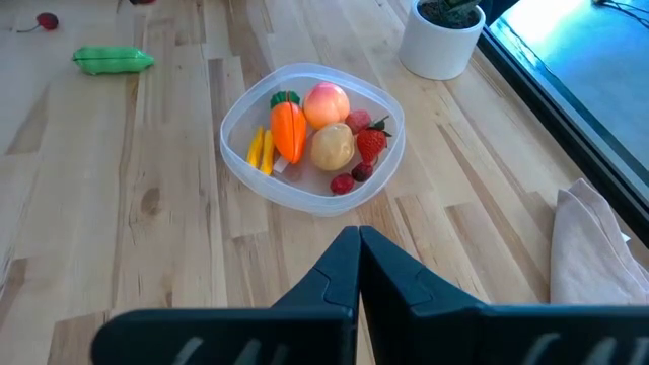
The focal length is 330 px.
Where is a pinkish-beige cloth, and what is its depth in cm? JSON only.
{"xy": [593, 243], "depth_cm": 32.3}
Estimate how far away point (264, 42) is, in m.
0.50
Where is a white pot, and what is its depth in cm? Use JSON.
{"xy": [443, 35], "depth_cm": 44.0}
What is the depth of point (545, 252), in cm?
33.2
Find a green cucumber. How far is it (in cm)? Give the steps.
Position in the image: (115, 61)
Edges: (113, 46), (113, 73)
Apparent size = 73 - 46 = 27 px
True size ≈ 3.4 cm
Depth = focal length × true size / apparent size = 330 × 3.4 / 27 = 41.6 cm
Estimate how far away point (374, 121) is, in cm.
40.2
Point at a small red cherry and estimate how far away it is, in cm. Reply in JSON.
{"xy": [47, 21], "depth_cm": 47.2}
